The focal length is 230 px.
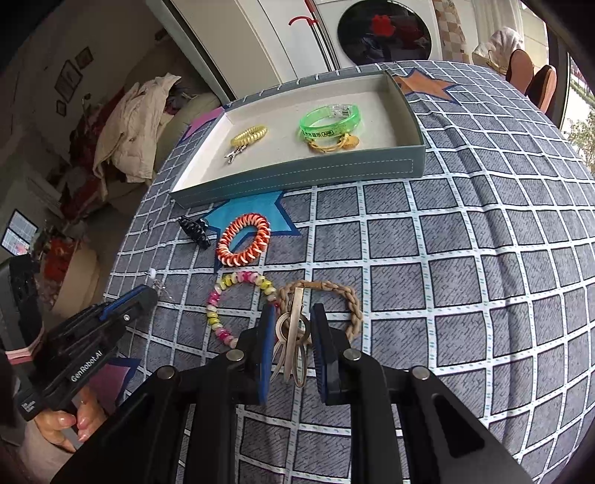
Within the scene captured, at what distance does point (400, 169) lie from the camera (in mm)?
171

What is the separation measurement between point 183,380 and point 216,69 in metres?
1.257

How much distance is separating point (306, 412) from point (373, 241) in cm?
13.1

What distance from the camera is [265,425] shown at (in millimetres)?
127

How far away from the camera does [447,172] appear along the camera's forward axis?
16.4cm

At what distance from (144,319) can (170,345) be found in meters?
0.061

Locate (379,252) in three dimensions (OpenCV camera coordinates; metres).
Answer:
(0.064, -0.001, 0.159)

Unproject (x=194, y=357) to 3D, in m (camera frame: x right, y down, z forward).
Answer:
(-0.085, 0.090, 0.174)

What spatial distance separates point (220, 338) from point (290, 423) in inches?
3.31

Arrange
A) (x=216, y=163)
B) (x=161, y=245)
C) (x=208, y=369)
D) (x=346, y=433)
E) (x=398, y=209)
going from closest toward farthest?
(x=208, y=369) → (x=346, y=433) → (x=398, y=209) → (x=161, y=245) → (x=216, y=163)

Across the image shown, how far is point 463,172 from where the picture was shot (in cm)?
15.7

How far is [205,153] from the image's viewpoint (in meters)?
0.316

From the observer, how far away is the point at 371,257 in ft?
0.524

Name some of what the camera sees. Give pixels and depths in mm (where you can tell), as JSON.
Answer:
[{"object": "teal tray", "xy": [298, 175], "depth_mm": 202}, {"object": "braided tan bracelet", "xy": [335, 302]}]

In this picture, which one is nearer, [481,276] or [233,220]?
[481,276]

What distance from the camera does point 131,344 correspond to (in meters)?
0.211

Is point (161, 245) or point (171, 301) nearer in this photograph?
point (171, 301)

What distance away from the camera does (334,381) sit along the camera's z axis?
0.065 metres
